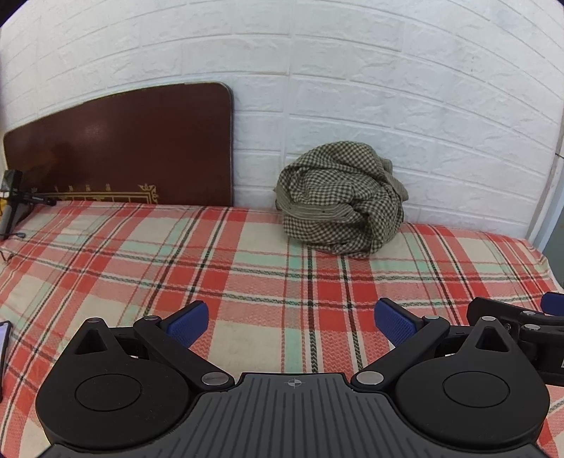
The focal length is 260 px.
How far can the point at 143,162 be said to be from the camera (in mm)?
473

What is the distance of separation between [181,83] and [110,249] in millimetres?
323

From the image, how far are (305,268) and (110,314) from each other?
280 millimetres

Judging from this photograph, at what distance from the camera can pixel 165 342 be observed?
7.8 centimetres

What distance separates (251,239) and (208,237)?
7.2 cm

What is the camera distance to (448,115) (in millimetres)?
411

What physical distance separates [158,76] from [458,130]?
607 mm

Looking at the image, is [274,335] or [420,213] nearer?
[274,335]

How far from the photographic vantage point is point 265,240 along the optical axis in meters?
0.424

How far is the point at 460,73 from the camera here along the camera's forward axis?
35.9cm

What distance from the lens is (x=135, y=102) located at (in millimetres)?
403

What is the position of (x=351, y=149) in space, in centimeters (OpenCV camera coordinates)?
(9.4, -14.3, 40.0)

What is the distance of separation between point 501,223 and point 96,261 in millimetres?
896

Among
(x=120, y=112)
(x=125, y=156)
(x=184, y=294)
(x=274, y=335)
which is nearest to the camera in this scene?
(x=274, y=335)

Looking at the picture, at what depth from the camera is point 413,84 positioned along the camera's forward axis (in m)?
0.389

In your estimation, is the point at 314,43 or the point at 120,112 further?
the point at 120,112

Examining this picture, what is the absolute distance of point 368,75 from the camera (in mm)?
389

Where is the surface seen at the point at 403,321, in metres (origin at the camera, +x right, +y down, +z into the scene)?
(0.051, 0.039, 0.111)

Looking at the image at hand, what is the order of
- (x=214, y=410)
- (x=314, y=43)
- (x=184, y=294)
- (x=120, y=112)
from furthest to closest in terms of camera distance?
(x=120, y=112), (x=314, y=43), (x=184, y=294), (x=214, y=410)

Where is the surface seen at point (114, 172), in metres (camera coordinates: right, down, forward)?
(-0.405, -0.149, 0.484)

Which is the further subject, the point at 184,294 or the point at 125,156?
the point at 125,156

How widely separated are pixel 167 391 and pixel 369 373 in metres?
0.054

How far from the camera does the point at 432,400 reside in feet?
0.156
